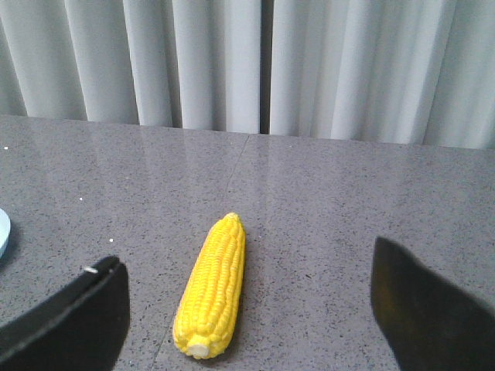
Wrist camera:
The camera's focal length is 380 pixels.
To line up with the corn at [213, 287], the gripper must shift left.
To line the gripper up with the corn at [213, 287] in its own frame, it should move 3.2 cm to the left and 13.2 cm down.
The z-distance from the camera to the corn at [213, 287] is 32.6 cm.
